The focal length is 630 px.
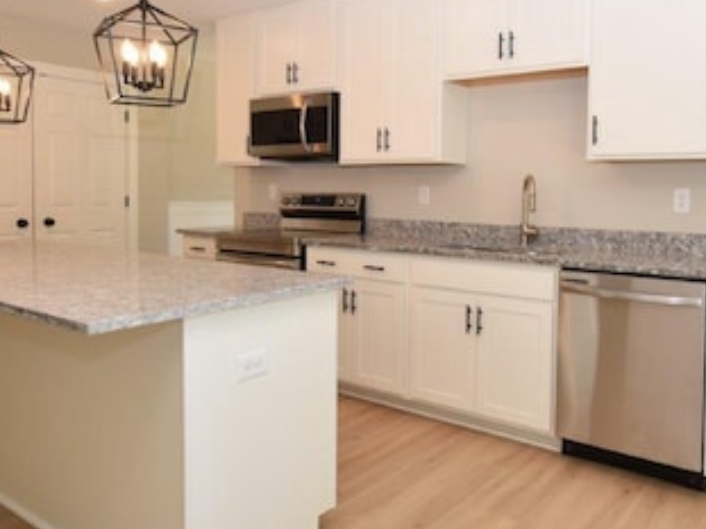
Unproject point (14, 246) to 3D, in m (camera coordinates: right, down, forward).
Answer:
(-1.69, -0.11, 3.38)

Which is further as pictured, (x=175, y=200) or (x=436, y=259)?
(x=175, y=200)

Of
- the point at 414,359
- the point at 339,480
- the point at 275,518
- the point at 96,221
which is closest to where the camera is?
the point at 275,518

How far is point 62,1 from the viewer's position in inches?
166

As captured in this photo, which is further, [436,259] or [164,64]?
[436,259]

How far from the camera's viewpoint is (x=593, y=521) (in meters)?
2.37

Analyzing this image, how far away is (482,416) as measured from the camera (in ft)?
10.3

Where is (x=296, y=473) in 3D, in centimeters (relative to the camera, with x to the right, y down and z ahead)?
(-17, 68, 219)

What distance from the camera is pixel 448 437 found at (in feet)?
10.4

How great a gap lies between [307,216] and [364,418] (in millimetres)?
1583

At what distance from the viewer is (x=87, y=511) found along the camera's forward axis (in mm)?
2262

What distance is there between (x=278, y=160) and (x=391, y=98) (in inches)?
42.9

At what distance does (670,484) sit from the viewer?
2602 millimetres

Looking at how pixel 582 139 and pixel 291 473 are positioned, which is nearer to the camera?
pixel 291 473

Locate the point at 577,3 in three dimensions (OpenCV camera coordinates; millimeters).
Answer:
(1074, -1243, 2811)

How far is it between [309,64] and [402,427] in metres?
2.29

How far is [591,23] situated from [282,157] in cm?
219

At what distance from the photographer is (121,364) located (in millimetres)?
2018

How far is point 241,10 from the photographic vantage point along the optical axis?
4.26 metres

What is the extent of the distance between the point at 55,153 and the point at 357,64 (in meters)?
2.76

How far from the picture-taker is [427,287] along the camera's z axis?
127 inches

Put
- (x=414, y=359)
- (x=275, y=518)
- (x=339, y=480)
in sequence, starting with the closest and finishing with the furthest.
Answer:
(x=275, y=518), (x=339, y=480), (x=414, y=359)

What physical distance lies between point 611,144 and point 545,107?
23.1 inches
